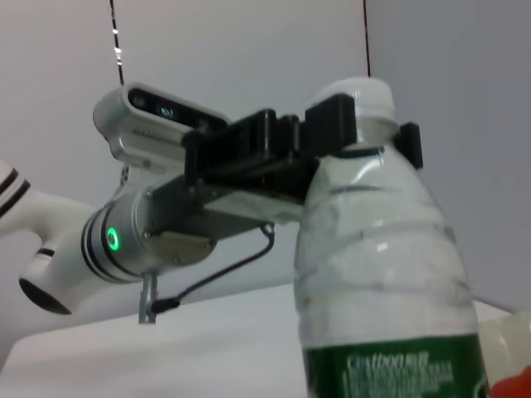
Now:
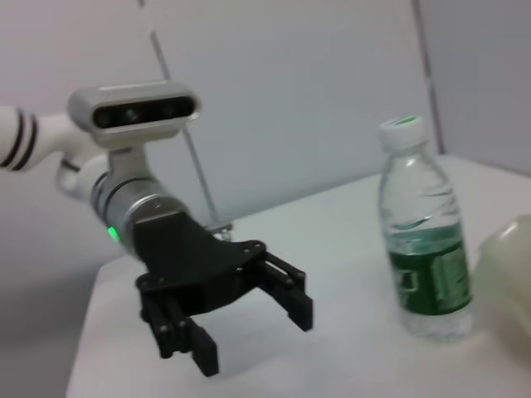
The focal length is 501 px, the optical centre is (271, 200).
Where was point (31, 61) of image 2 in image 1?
[2, 114]
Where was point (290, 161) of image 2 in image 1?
[244, 249]
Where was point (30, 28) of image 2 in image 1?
[8, 83]
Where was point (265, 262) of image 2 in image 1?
moved
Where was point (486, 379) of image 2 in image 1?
out of view
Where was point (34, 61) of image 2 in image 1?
[4, 114]
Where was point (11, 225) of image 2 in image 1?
out of view
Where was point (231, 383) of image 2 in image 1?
out of view
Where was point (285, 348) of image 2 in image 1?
out of view
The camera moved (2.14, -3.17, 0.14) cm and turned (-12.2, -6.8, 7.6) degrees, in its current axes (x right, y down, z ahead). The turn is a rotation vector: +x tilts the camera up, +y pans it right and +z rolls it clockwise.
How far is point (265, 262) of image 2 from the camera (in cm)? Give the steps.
Same point in image 1: it moved, so can't triangulate
Depth by eye ≈ 32.0 cm
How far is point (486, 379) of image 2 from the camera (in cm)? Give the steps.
Same point in image 1: out of view, so can't triangulate
Depth by eye ≈ 34.8 cm
